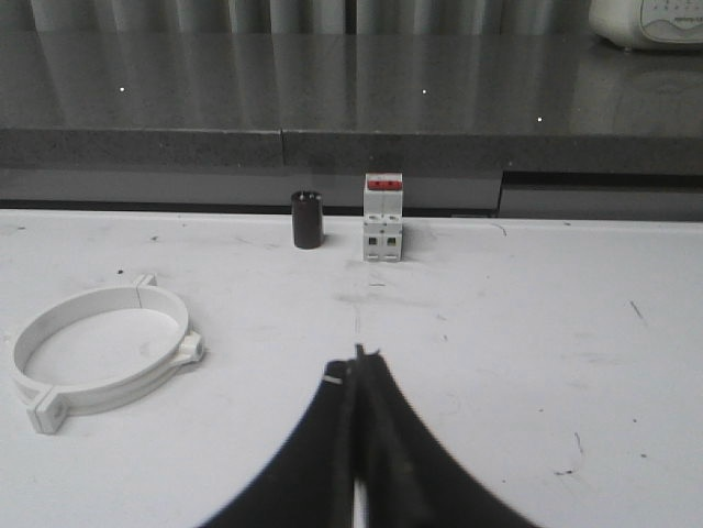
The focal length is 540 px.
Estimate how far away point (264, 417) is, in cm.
34.6
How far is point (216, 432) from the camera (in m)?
0.34
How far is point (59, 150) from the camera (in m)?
0.57
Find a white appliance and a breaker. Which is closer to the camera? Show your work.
White appliance: at (638, 24), depth ~ 82.5 cm
Breaker: at (381, 187), depth ~ 48.8 cm
Depths: 48.8 < 82.5
Closer to the camera: breaker
